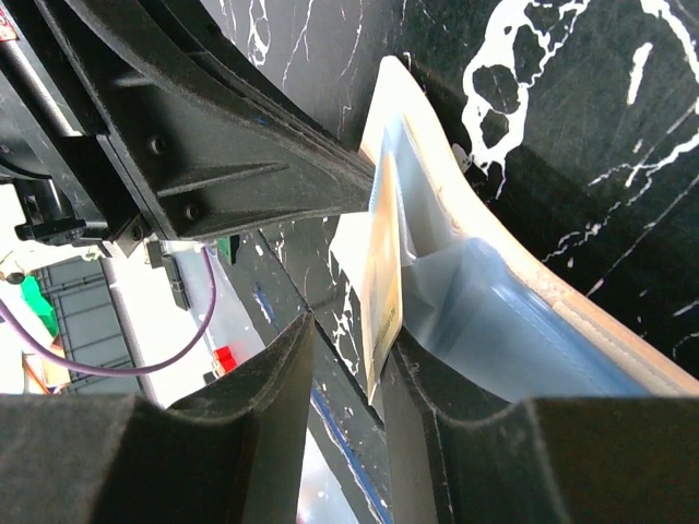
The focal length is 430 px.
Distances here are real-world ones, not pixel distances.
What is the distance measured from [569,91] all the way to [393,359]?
75 mm

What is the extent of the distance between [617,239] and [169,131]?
14.2 cm

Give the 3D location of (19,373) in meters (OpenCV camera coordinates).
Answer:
(-1.718, 0.558, 2.196)

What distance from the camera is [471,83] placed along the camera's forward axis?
0.121m

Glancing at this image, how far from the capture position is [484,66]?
0.378 feet

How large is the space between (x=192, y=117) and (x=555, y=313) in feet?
0.418

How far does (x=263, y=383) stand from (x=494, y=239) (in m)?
0.072

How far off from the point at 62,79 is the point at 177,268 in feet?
2.422

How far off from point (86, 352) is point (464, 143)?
2643 mm

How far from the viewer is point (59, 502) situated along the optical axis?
0.029 meters

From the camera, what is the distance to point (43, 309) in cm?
238.2

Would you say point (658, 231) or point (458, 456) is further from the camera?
point (658, 231)

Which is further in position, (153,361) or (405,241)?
(153,361)

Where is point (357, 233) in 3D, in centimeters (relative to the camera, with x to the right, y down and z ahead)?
(0.3, -1.5, 19.2)

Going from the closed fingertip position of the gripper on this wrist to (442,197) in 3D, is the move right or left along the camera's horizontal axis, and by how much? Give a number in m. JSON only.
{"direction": "right", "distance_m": 0.028}

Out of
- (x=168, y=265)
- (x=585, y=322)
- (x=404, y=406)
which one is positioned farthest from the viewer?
(x=168, y=265)

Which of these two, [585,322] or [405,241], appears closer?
[585,322]

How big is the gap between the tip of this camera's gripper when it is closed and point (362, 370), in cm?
9.8

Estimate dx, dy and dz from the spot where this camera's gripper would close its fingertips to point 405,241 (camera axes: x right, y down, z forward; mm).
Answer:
(19, -27, -14)

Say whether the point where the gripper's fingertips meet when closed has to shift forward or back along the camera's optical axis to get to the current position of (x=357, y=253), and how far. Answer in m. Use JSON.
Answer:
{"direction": "forward", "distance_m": 0.049}

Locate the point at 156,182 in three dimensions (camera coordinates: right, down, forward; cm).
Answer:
(-7.0, -3.0, 15.3)

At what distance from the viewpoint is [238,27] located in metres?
0.245

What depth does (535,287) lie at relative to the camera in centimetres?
11.0

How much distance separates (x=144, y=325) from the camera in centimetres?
245.3

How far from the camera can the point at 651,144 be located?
8.7cm

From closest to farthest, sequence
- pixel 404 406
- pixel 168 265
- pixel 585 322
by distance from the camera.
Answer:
1. pixel 404 406
2. pixel 585 322
3. pixel 168 265

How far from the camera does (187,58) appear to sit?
0.134 metres
